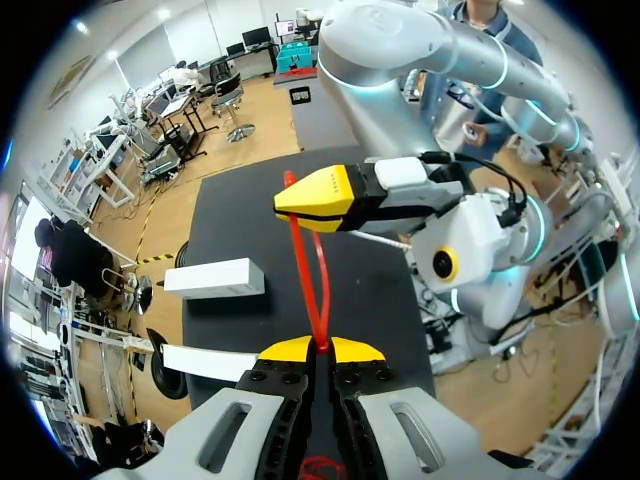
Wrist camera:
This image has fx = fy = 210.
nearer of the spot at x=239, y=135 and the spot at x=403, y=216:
The spot at x=403, y=216.
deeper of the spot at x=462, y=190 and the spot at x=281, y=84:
The spot at x=281, y=84.
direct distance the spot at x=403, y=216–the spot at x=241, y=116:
3.2 m.
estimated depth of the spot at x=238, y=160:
2.0 m.
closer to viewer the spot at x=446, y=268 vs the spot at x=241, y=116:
The spot at x=446, y=268.
